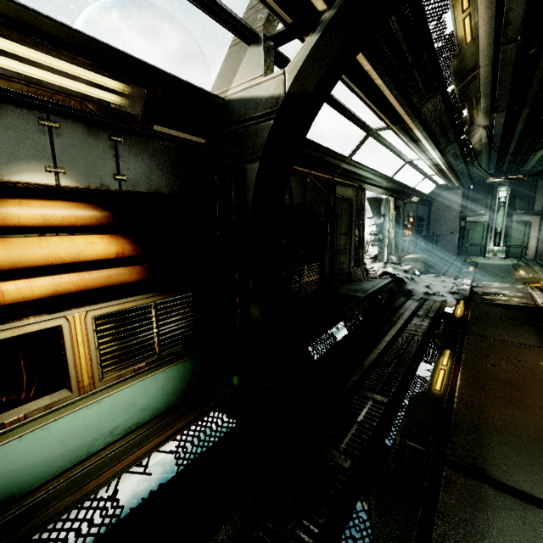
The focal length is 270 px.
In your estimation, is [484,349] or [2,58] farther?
[484,349]

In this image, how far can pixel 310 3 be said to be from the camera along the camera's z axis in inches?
94.3

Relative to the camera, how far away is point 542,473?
7.69 ft

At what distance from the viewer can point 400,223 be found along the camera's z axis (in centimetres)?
1194

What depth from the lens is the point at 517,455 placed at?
2.53 metres

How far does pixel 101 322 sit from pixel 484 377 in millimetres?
4897

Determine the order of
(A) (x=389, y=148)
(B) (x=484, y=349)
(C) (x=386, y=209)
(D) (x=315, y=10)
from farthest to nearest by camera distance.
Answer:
(C) (x=386, y=209)
(A) (x=389, y=148)
(B) (x=484, y=349)
(D) (x=315, y=10)

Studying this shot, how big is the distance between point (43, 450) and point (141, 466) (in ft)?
2.45

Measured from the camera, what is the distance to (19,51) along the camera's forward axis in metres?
1.89

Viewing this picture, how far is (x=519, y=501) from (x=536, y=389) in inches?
81.9

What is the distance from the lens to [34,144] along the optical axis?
224 centimetres

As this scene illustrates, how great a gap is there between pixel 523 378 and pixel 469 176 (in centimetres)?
1285

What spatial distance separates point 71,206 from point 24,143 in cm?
56

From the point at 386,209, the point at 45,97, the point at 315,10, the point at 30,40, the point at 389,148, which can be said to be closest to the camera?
the point at 30,40

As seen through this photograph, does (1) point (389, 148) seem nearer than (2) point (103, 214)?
No

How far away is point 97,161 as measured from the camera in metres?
2.60

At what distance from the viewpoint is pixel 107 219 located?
2.79 meters

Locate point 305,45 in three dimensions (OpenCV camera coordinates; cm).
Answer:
(31, -210, 252)

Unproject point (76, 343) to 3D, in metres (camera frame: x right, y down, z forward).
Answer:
(-1.87, 0.69, 2.61)

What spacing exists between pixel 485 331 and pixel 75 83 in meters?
7.18

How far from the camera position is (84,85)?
7.43 ft

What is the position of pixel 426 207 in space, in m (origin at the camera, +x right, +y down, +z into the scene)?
(9.77, -4.04, 17.12)

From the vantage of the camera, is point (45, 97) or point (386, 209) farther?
point (386, 209)
